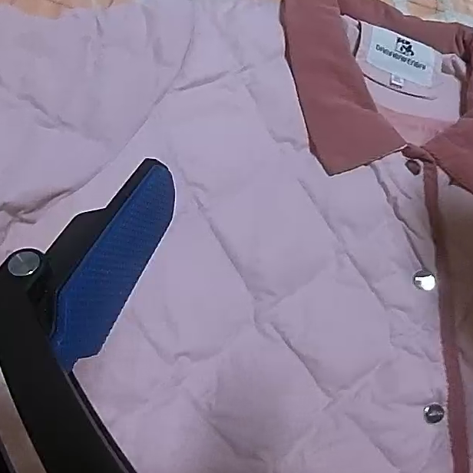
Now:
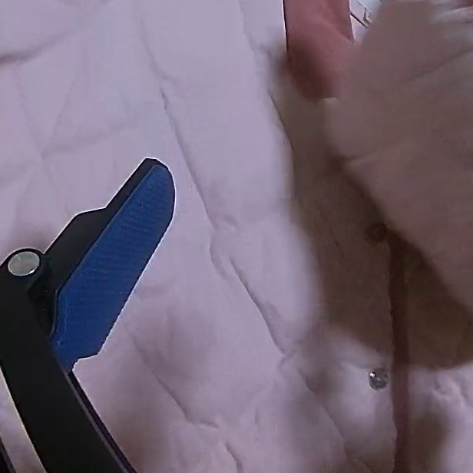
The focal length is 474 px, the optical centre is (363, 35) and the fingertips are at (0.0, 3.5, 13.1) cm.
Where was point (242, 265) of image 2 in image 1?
[284, 327]
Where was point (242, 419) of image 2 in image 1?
[289, 455]
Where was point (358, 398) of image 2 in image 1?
[412, 434]
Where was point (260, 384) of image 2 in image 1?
[306, 425]
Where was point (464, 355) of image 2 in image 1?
out of view
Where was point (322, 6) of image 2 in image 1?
[335, 87]
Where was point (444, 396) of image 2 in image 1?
out of view
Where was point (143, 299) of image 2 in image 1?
[194, 362]
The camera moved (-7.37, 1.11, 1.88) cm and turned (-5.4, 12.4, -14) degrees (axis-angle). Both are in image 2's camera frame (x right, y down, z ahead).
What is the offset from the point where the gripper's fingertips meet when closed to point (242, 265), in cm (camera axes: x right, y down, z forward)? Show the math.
Match in image 1: (284, 327)
Lens distortion: too large to triangulate
Depth ≈ 20.8 cm
Right of the camera ≈ -6.0 cm
Down from the camera ≈ 11.3 cm
Offset = (right, down, depth) - fingertips = (-6.0, 11.3, 20.8) - (0.0, 3.5, 13.1) = (-6.0, 7.8, 7.7) cm
Between the fingers? no
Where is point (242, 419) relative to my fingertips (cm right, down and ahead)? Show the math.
Match in image 1: (289, 455)
Lens distortion: too large to triangulate
Depth ≈ 16.0 cm
Right of the camera ≈ -5.6 cm
Down from the camera ≈ 17.8 cm
Offset = (right, down, depth) - fingertips = (-5.6, 17.8, 16.0) - (0.0, 3.5, 13.1) = (-5.6, 14.3, 2.9) cm
Between the fingers? no
